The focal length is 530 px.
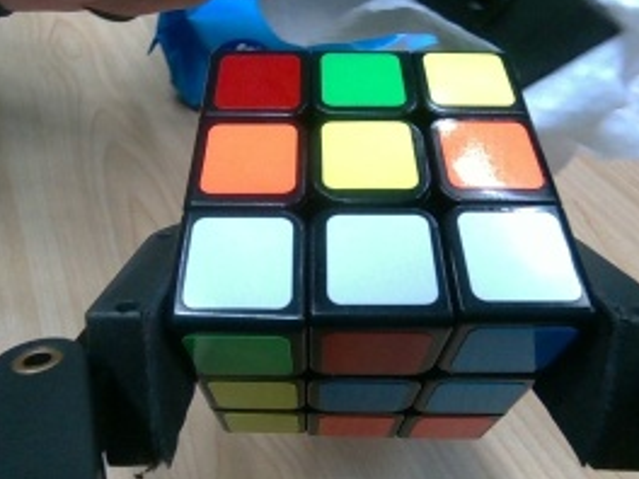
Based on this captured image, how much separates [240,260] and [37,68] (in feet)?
0.898

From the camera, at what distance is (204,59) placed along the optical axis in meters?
0.257

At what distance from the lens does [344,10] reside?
0.387 feet

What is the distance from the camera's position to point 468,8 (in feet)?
0.331

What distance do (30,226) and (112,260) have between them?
3.7cm

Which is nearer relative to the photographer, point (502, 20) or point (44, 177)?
point (502, 20)

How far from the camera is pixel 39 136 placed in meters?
0.244

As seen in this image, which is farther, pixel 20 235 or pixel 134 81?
pixel 134 81

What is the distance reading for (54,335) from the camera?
0.587ft

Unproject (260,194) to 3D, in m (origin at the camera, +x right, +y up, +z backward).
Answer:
(-0.008, 0.006, -0.071)

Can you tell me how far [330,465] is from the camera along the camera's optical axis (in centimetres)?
17.0

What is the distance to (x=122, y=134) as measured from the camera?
25.7 cm

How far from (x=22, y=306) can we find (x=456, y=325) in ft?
0.564

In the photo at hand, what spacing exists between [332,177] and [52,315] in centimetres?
15.1

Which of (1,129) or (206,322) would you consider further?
(1,129)

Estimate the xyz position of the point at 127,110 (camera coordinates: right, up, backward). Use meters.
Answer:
(-0.100, 0.068, -0.270)

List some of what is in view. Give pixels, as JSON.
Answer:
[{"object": "scrambled colour cube", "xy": [371, 206]}, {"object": "wipe", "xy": [628, 90]}]

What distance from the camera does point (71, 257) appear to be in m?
0.202
